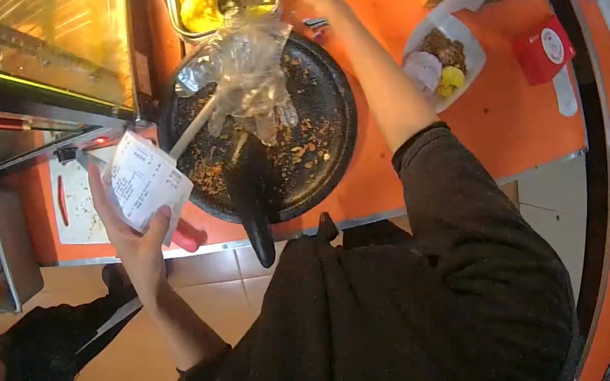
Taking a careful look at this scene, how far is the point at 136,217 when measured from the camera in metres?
0.288

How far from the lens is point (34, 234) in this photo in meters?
0.560

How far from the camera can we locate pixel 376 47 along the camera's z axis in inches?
13.99

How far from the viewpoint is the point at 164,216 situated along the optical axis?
0.302 meters

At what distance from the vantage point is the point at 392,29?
21.84 inches

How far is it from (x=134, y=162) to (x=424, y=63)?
0.503 m

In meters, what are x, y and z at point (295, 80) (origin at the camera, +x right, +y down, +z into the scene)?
(-0.014, -0.195, 0.534)

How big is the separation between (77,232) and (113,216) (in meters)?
0.464

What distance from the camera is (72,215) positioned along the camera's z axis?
57.9 centimetres

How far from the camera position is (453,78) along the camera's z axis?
21.26 inches

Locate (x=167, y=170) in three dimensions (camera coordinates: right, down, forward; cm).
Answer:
(-14.4, -2.0, 30.7)

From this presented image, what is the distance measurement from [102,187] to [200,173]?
26.7 centimetres

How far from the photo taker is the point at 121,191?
280 mm

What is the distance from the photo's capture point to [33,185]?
564mm

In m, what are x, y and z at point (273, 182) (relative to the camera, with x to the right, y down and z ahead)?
(-0.054, -0.014, 0.548)

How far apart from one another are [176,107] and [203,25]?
166mm
